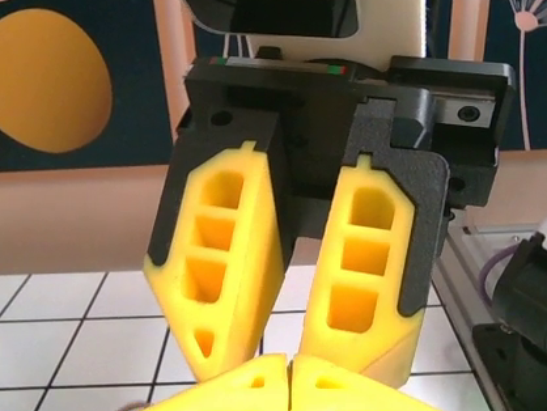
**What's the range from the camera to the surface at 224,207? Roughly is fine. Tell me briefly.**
Roughly 14 cm.

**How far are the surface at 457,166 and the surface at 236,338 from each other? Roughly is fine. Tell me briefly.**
About 8 cm apart.

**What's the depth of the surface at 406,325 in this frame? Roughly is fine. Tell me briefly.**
Somewhere near 11 cm.

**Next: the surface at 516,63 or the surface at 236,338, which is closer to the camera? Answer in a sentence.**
I'd say the surface at 236,338.

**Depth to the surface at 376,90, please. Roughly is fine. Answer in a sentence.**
It's roughly 14 cm from the lens.

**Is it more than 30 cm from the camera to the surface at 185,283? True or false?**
False.

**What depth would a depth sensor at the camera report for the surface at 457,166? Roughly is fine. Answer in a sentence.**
The surface at 457,166 sits about 15 cm away.

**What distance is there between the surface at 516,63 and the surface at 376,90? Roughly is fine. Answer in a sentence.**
The distance is about 58 cm.

